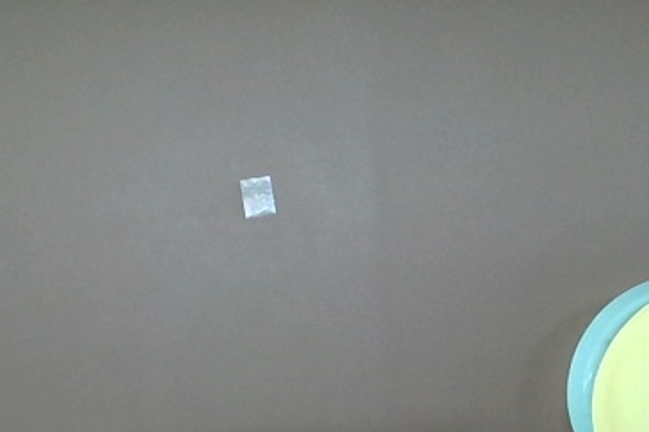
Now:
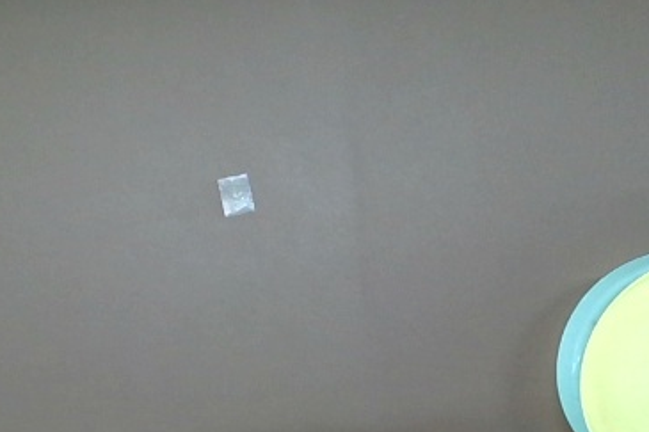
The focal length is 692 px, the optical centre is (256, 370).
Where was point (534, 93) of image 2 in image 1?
[558, 110]
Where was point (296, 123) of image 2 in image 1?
[321, 128]
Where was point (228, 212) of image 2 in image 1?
[249, 214]
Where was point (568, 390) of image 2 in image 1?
[578, 406]
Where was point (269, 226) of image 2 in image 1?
[289, 230]
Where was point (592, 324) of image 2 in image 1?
[607, 342]
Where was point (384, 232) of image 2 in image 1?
[404, 241]
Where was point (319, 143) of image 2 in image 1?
[343, 149]
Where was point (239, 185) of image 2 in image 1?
[261, 187]
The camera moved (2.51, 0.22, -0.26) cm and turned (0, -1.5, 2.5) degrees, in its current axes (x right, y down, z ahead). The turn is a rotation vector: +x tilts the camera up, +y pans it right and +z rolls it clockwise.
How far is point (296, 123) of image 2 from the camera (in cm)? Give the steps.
Match in image 1: (321, 128)
Lens distortion: small
Corrected for the turn = (321, 128) rotated by (0, 1.5, -2.5) degrees = (329, 124)
Shift in x = 329 - 296 = 33 px
Pixels from centre = 329 - 256 = 73 px
Depth = (focal length · move right - pixels from centre · move ahead) / shift = (692 · 2.51 - 73 · (-0.26)) / 33 = (1736.92 - (-18.98)) / 33 = 1755.9 / 33 = 53.2 cm
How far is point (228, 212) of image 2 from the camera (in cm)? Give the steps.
Match in image 1: (249, 214)
Lens distortion: small
Corrected for the turn = (249, 214) rotated by (0, 1.5, -2.5) degrees = (260, 214)
Shift in x = 260 - 228 = 32 px
Pixels from centre = 260 - 256 = 4 px
Depth = (focal length · move right - pixels from centre · move ahead) / shift = (692 · 2.51 - 4 · (-0.26)) / 32 = (1736.92 - (-1.04)) / 32 = 1737.96 / 32 = 54.3 cm
